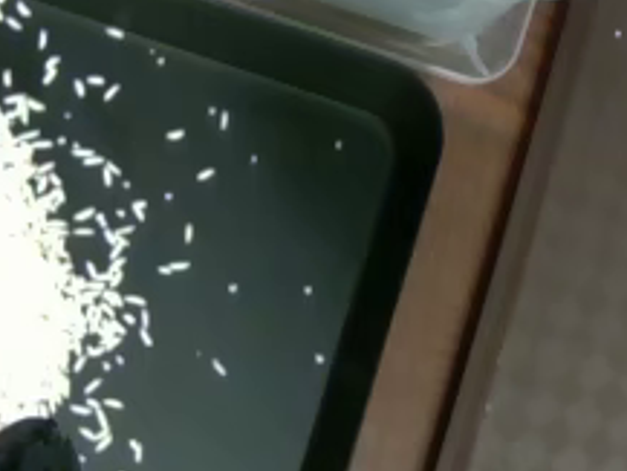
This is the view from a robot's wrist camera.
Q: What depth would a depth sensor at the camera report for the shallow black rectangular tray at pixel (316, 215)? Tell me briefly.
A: Around 13.8 inches.
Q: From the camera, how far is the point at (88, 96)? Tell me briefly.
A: About 13.6 inches.
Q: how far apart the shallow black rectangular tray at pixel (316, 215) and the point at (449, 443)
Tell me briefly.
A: Looks like 3.8 inches.
